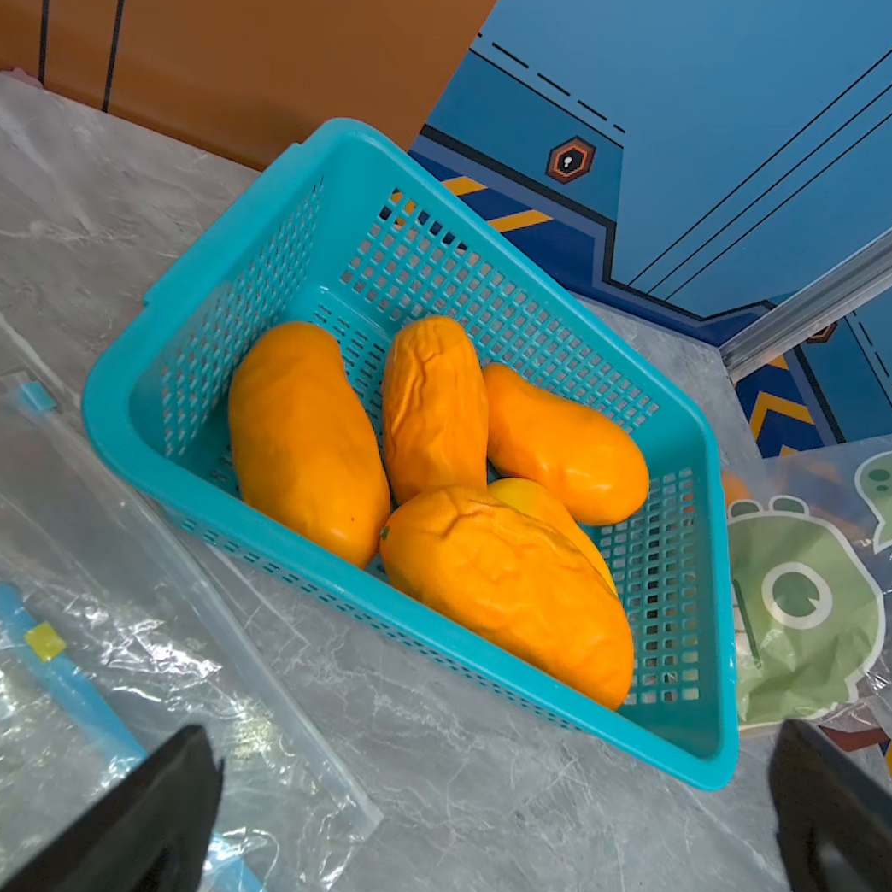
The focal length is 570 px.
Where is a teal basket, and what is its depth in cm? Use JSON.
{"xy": [347, 247], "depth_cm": 39.5}
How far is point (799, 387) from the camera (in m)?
0.805
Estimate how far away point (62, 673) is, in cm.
24.0
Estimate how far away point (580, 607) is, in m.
0.293
